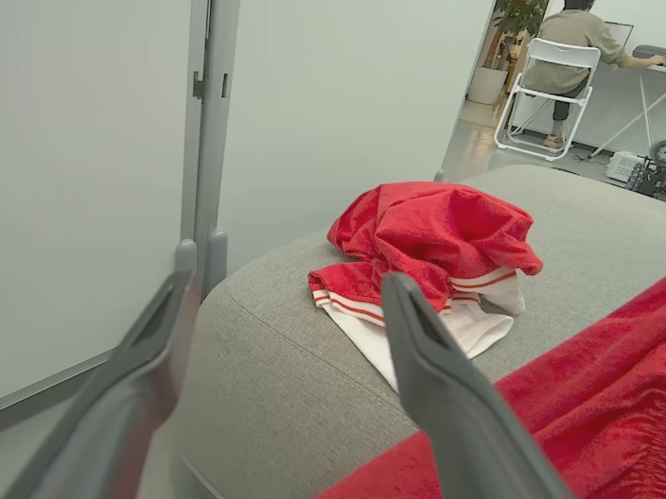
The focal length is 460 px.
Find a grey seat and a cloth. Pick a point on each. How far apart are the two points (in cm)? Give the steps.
Grey seat: pixel (289, 415), depth ≈ 39.6 cm
Cloth: pixel (432, 231), depth ≈ 38.3 cm
Gap across the image ≈ 19.8 cm
Depth gap = 39.6 - 38.3 = 1.3 cm
Total distance = √(gap across the image² + depth gap²) = √(19.8² + 1.3²) = 19.8 cm
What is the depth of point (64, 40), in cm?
49.3
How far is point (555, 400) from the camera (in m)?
0.208
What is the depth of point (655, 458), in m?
0.184
